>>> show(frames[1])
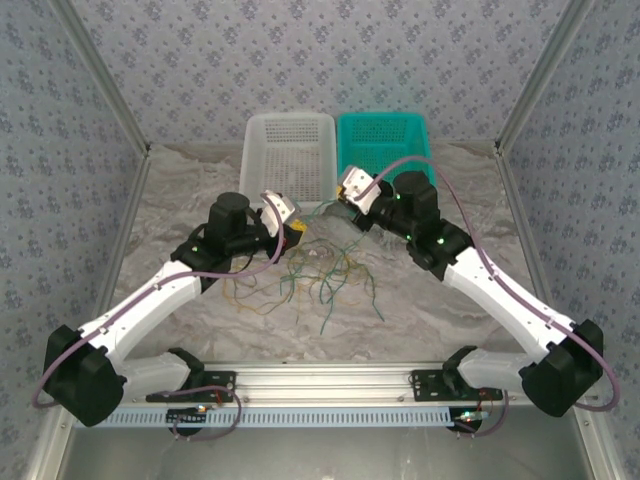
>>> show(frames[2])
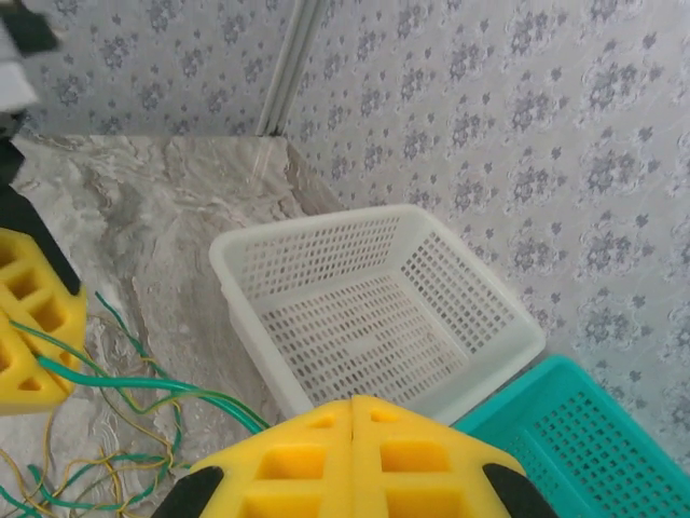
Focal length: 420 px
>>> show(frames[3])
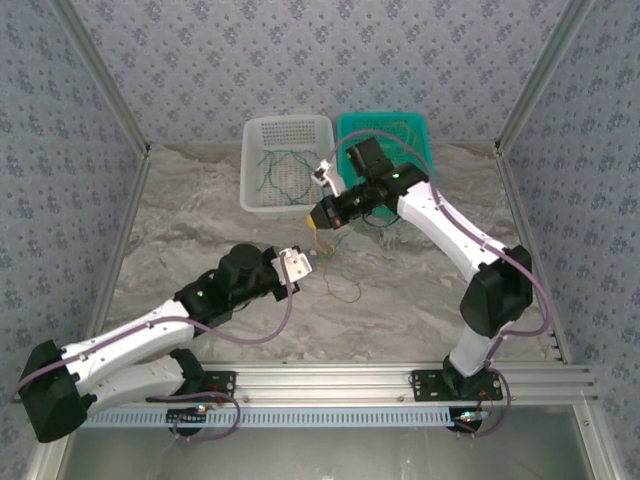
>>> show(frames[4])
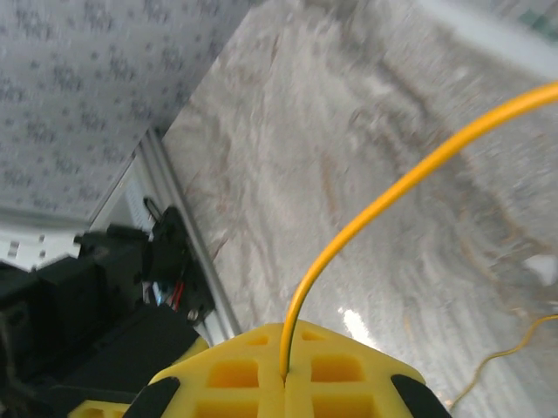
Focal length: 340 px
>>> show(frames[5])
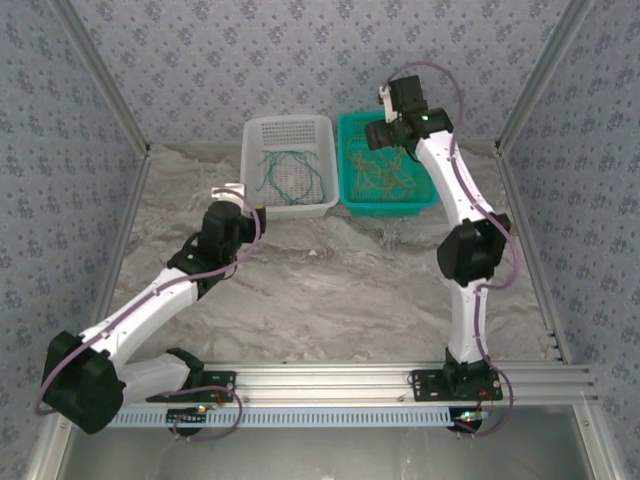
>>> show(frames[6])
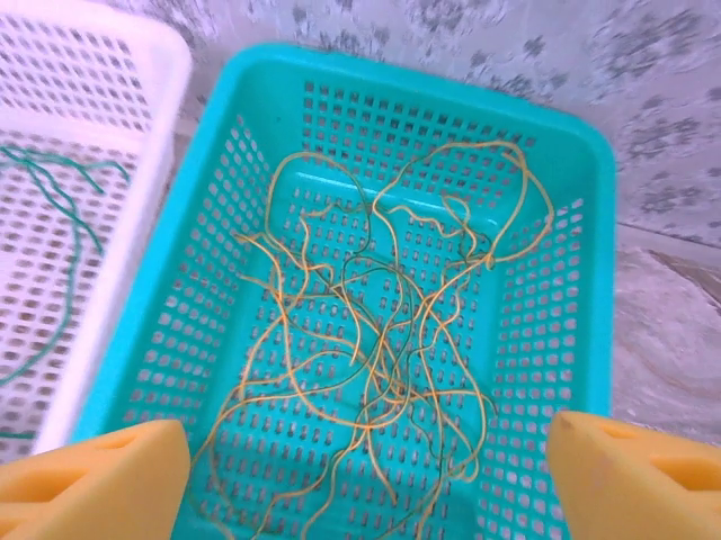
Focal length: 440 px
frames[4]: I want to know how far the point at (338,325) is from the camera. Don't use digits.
thirty-four centimetres
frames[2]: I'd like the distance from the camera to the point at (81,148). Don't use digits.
fifty-eight centimetres
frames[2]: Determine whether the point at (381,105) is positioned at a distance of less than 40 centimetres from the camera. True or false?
false
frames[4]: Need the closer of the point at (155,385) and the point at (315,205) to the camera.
the point at (155,385)
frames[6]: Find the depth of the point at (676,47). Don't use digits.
twenty-four centimetres
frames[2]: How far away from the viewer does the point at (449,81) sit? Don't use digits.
fifty-seven centimetres
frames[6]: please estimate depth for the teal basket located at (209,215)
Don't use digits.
twenty-seven centimetres
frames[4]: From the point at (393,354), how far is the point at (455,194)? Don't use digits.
fifteen centimetres
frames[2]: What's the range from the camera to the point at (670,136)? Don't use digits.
forty-one centimetres
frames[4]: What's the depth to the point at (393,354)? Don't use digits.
thirty centimetres
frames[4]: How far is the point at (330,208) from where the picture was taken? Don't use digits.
thirty-seven centimetres
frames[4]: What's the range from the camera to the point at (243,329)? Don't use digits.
forty-two centimetres
